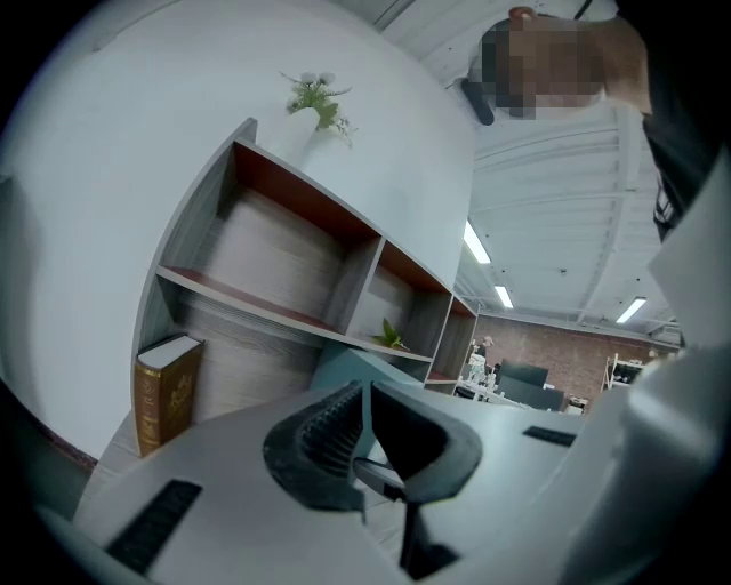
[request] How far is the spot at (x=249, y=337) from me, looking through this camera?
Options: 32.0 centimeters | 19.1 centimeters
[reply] 32.0 centimeters
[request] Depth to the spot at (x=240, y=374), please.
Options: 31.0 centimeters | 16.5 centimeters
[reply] 31.0 centimeters
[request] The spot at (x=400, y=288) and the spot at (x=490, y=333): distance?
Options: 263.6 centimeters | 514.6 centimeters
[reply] 514.6 centimeters
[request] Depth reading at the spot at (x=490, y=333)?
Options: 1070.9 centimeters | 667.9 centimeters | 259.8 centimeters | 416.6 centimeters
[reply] 416.6 centimeters
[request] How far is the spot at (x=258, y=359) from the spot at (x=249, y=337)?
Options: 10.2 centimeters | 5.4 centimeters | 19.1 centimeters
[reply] 5.4 centimeters
